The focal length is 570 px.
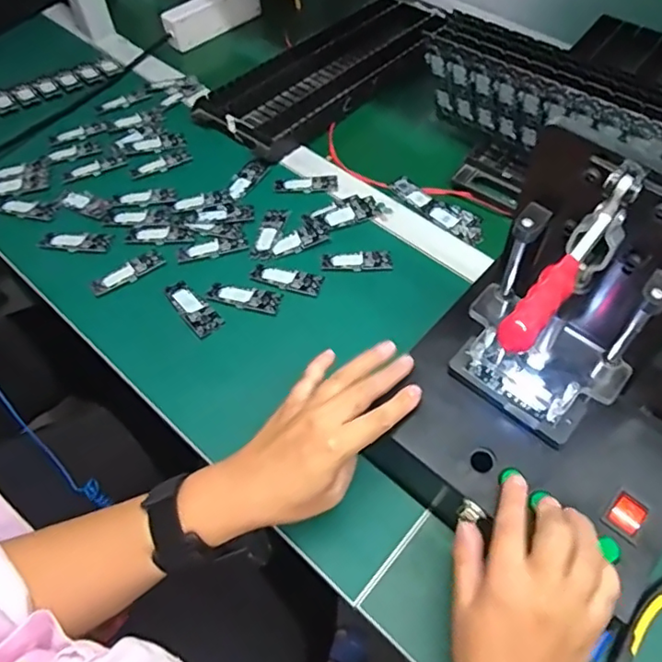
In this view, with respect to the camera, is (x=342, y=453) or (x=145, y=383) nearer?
(x=342, y=453)

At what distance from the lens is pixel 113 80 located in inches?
32.72

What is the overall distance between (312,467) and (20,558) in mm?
202

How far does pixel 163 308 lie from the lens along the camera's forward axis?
0.57 m

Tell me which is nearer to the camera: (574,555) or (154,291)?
(574,555)

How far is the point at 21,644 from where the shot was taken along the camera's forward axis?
32.7 centimetres

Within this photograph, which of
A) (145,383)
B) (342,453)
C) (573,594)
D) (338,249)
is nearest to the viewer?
(573,594)

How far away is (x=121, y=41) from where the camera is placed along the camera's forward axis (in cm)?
89.0

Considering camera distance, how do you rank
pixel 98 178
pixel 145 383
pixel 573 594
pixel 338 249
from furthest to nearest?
pixel 98 178
pixel 338 249
pixel 145 383
pixel 573 594

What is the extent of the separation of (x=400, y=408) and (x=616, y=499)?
0.16 metres

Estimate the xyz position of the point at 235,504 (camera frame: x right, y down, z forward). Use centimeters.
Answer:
(-6.2, 11.4, 39.3)

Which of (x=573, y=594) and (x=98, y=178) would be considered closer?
(x=573, y=594)

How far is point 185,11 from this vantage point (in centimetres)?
86.7

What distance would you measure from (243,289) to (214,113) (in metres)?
0.29

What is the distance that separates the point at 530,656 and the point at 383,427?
6.12 inches

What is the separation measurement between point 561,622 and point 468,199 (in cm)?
47.6

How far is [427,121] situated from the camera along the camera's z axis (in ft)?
2.74

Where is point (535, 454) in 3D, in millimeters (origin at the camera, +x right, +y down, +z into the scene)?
(144, 86, 395)

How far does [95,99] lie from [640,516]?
811 mm

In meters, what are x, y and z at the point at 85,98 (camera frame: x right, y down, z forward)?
(-0.342, -0.327, 0.801)

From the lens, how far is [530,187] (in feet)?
1.14

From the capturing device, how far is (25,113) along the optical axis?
2.588 feet

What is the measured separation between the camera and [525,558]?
0.34 m
